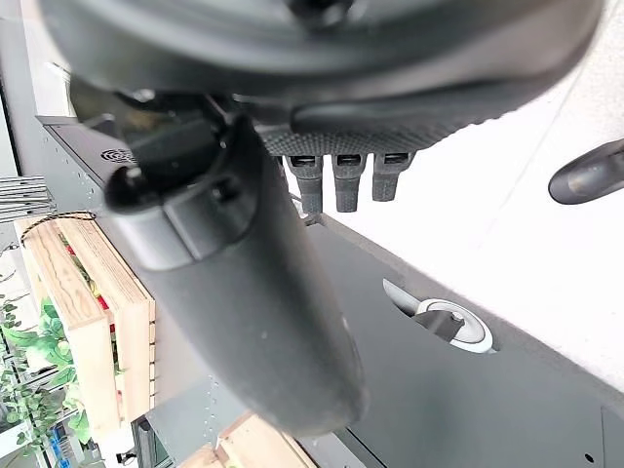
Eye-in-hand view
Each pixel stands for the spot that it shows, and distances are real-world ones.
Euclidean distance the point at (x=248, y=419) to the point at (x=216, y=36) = 17.4 inches
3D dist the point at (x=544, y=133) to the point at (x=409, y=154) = 19.6 inches
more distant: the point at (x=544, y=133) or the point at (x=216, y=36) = the point at (x=544, y=133)
